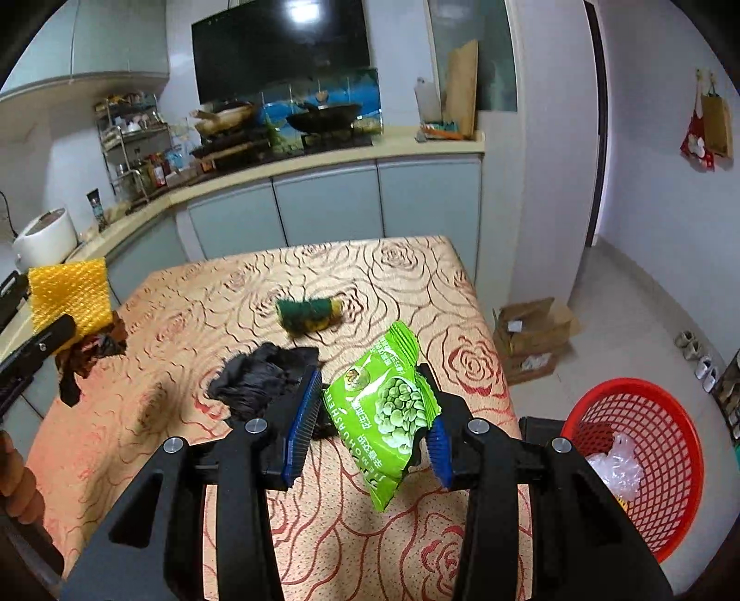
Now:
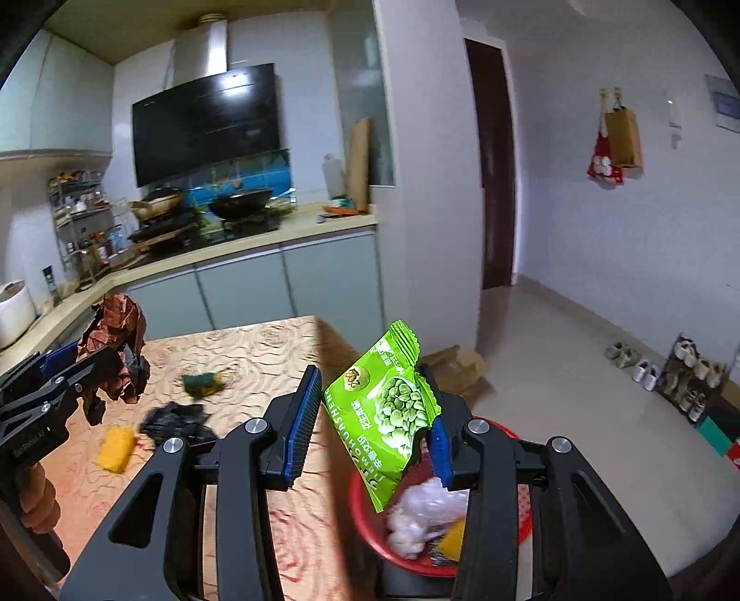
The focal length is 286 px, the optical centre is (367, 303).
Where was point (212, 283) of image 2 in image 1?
[290, 197]
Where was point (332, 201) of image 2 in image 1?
[427, 125]
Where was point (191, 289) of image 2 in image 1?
[266, 203]
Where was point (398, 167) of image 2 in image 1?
[521, 90]
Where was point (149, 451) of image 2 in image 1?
[219, 420]
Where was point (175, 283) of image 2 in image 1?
[248, 197]
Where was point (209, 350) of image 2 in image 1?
[307, 268]
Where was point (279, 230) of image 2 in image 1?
[373, 146]
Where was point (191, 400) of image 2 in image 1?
[287, 338]
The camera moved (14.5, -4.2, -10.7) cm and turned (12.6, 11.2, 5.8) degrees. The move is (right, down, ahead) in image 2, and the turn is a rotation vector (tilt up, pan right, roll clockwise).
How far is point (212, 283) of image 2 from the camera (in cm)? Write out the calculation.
In image 1: (290, 197)
Lens distortion: too large to triangulate
Depth ≈ 101.1 cm
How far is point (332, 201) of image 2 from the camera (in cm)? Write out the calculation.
In image 1: (427, 125)
Lens distortion: too large to triangulate
Depth ≈ 148.7 cm
